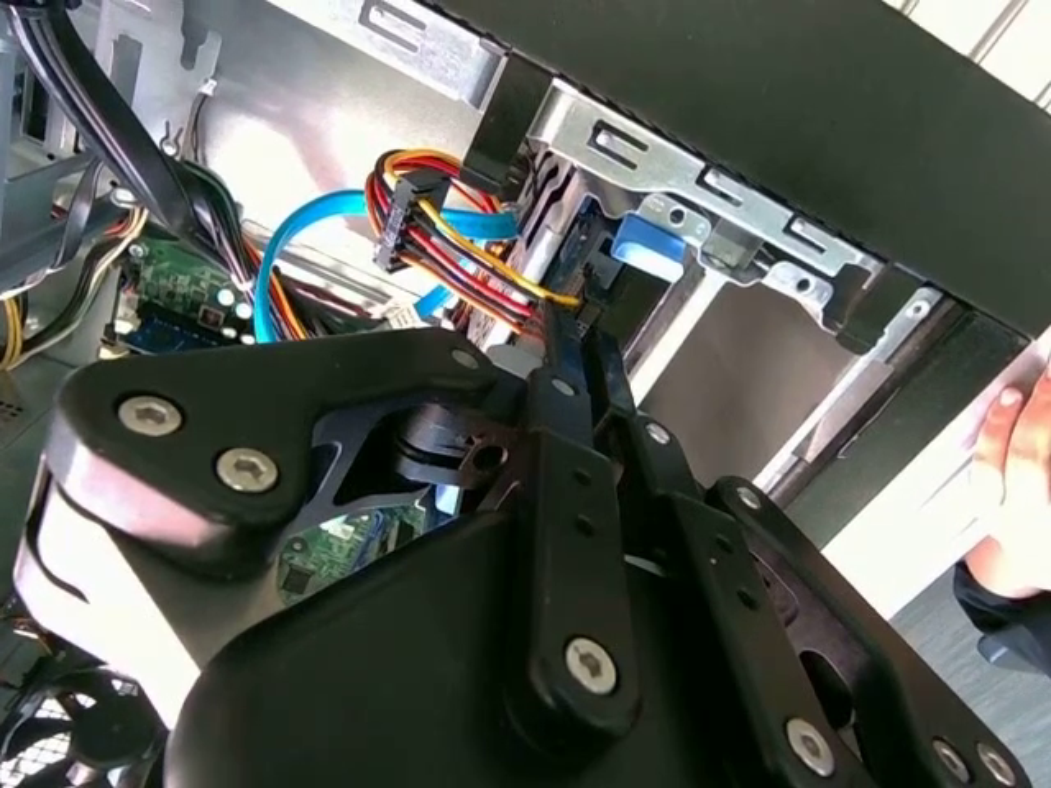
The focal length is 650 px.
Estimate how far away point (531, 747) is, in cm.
6.2
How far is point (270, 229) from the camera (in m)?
0.309
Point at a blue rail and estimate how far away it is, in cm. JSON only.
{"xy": [646, 248], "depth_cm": 14.5}
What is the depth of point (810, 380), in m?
0.184
